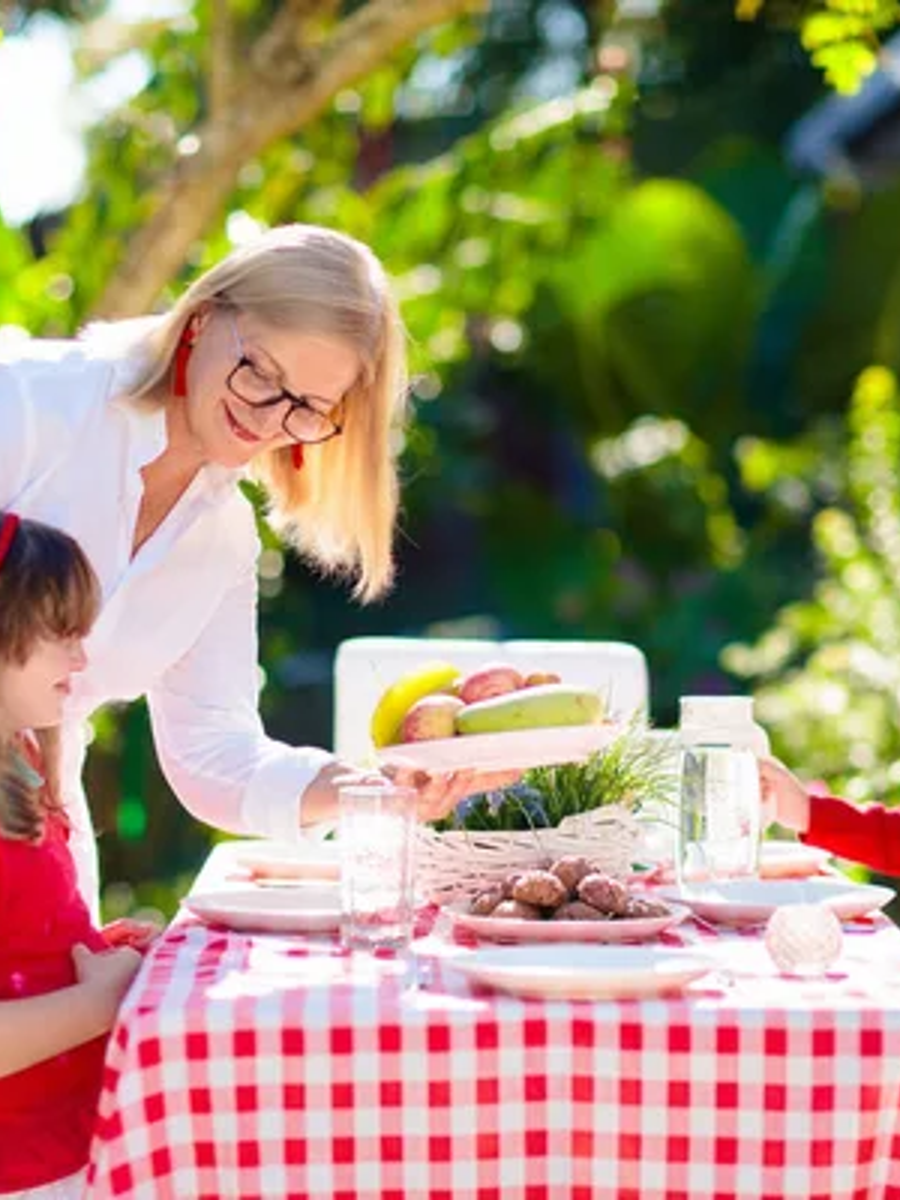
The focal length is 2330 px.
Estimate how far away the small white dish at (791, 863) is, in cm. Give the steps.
Edge pixels: (758, 861), (829, 861)
Real span ≈ 11.3 cm
Apparent span = 829 - 758 = 71 px
Distance = focal length × real span / apparent span = 2330 × 11.3 / 71 = 370.8 cm
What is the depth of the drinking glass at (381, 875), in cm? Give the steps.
Edge pixels: (378, 778), (376, 951)
Real span ≈ 22.0 cm
Apparent span = √((378 - 376)² + (951 - 778)²) = 173 px
Distance = focal length × real span / apparent span = 2330 × 22.0 / 173 = 296.3 cm
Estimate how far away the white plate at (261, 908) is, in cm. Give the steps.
Edge pixels: (185, 908), (340, 908)
Real span ≈ 21.0 cm
Apparent span = 340 - 185 = 155 px
Distance = focal length × real span / apparent span = 2330 × 21.0 / 155 = 315.7 cm
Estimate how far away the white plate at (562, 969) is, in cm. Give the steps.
Edge pixels: (449, 967), (711, 967)
Real span ≈ 29.4 cm
Apparent span = 711 - 449 = 262 px
Distance = focal length × real span / apparent span = 2330 × 29.4 / 262 = 261.5 cm
